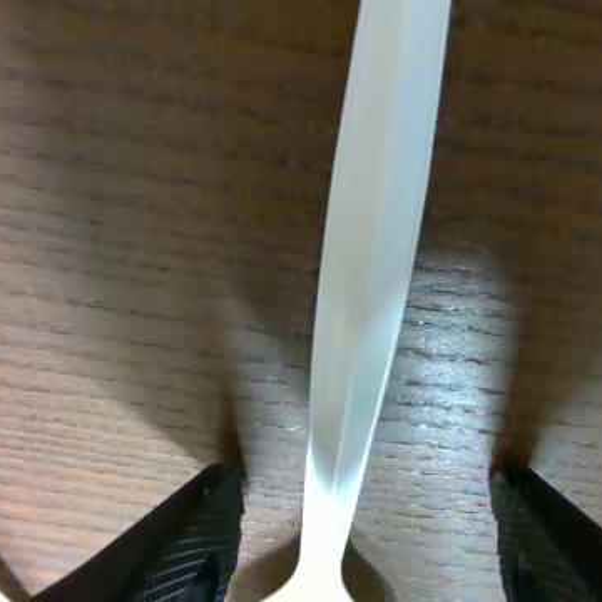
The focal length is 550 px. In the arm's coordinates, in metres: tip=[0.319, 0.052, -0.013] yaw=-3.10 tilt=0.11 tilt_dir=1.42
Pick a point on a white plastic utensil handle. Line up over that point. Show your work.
White plastic utensil handle: pixel (372, 251)
Spot straight below the gripper: (357, 493)
Gap right in the picture ≈ 0.001 m
Gap up in the picture ≈ 0.049 m
Picture right, in the arm's axes = (cos(yaw), sin(yaw)) = (cos(-3.10), sin(-3.10)) = (-0.999, -0.042)
Picture up, in the arm's axes = (-sin(yaw), cos(yaw)) = (0.042, -0.999)
Move = gap right × picture right + gap up × picture up = 0.001 × (-0.999, -0.042) + 0.049 × (0.042, -0.999) = (0.001, -0.049) m
Goal = tip + move = (0.319, 0.052) + (0.001, -0.049) = (0.320, 0.003) m
Distance to move = √(0.001² + (-0.049)²) = 0.049 m
Lined up before the move (within 0.02 m)? 0.049 ≥ 0.02, so no
